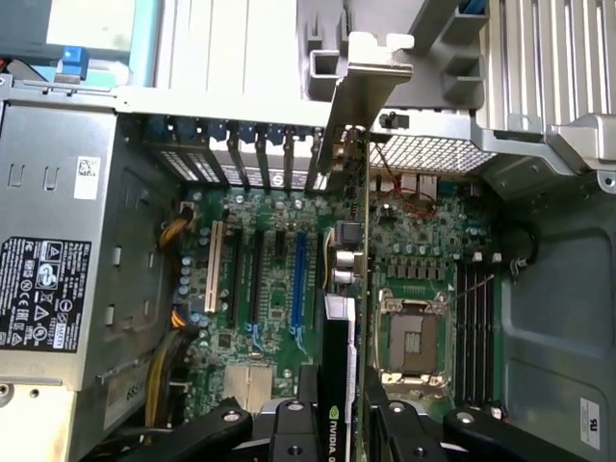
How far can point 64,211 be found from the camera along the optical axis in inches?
8.73

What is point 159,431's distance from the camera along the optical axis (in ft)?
0.901

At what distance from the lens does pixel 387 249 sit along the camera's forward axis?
382 mm

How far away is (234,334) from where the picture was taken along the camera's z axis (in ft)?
1.187

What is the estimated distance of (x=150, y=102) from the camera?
9.05 inches

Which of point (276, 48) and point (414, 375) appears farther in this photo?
point (276, 48)

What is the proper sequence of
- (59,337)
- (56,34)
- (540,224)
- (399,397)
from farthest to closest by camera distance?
(56,34)
(399,397)
(540,224)
(59,337)

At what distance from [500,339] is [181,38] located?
46.6 cm

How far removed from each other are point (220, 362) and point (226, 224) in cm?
13.1

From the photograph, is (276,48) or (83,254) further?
(276,48)

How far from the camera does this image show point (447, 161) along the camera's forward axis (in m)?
0.328

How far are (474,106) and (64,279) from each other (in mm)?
425

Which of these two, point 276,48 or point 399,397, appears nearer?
point 399,397

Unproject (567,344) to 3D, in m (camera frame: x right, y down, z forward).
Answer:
(0.201, 0.084, 0.289)

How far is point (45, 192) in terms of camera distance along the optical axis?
222mm

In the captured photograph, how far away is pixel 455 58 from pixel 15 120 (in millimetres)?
386

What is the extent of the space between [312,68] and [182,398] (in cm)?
33.9

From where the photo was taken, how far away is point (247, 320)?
0.362 m

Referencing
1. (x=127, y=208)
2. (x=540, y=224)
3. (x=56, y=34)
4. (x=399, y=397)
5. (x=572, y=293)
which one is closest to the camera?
(x=127, y=208)

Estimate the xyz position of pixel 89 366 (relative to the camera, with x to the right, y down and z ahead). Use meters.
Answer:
(-0.128, 0.077, 0.221)

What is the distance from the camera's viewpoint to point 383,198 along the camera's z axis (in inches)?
15.16

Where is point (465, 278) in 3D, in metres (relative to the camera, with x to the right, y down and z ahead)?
(0.160, 0.044, 0.382)
